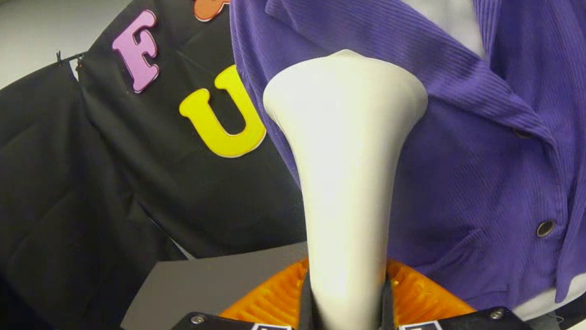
A string stretched from the purple corduroy jacket at column 549, row 108 to the white garment steamer at column 343, row 165 would measure one hundred sixty-three millimetres.
As far as I can tell, the white garment steamer at column 343, row 165 is one hundred six millimetres from the camera.
The estimated distance from the surface at column 533, row 297 to the surface at column 451, row 45 is three hundred twenty-three millimetres.
In this image, the depth of the surface at column 352, row 133 is roughly one hundred six millimetres.
A straight line from the surface at column 516, row 169 to the surface at column 227, row 104 would be eight hundred one millimetres long.
Between the surface at column 466, row 257 and the surface at column 352, row 133, the distance is two hundred nine millimetres.
Between the purple corduroy jacket at column 549, row 108 and the surface at column 466, row 257, the object deeper in the scene is the surface at column 466, row 257.
Taking the surface at column 533, row 297 as the reference, the surface at column 114, row 128 is farther away by seven hundred forty-six millimetres.
